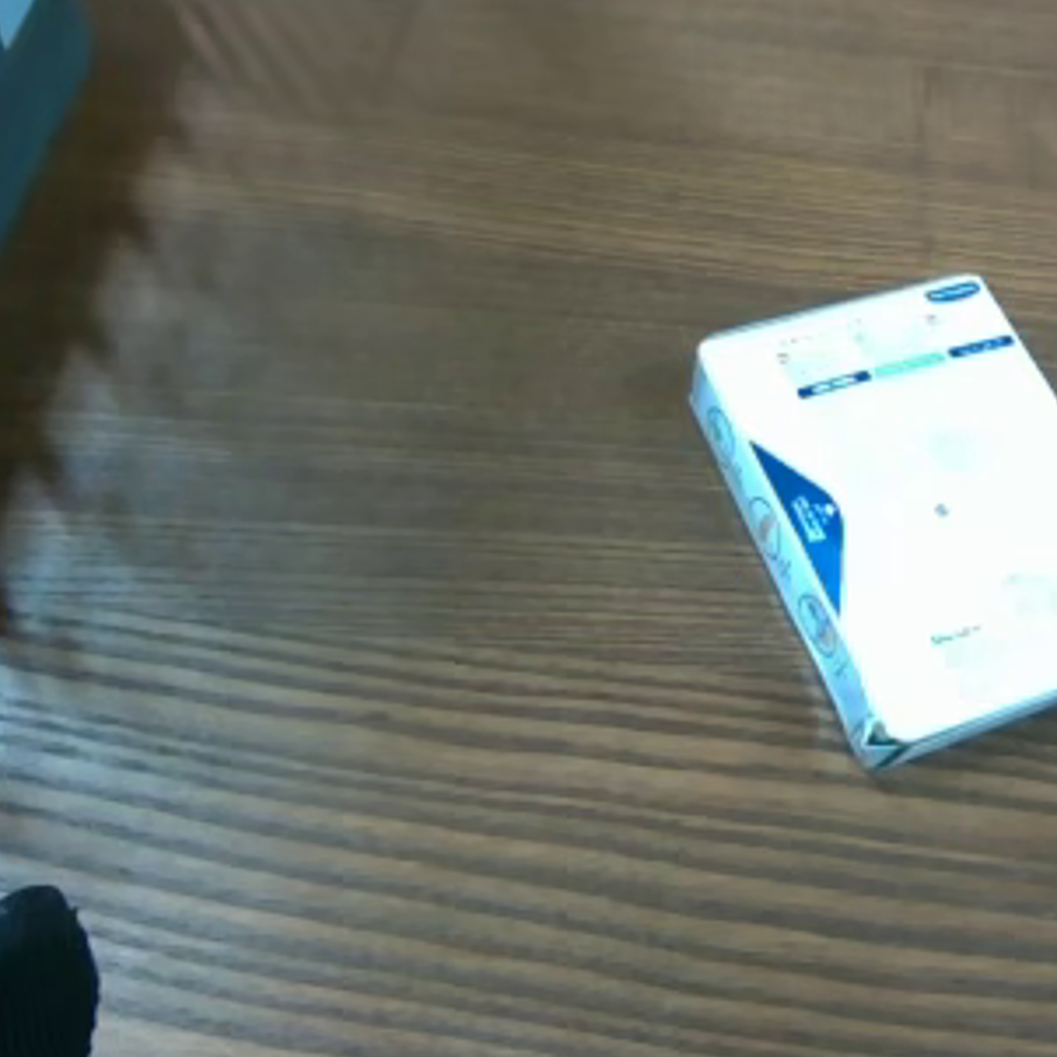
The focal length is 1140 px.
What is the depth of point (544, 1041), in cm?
22.3
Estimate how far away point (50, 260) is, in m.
0.298
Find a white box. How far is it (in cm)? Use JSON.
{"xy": [978, 593], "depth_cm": 25.3}
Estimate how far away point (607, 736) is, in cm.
25.3
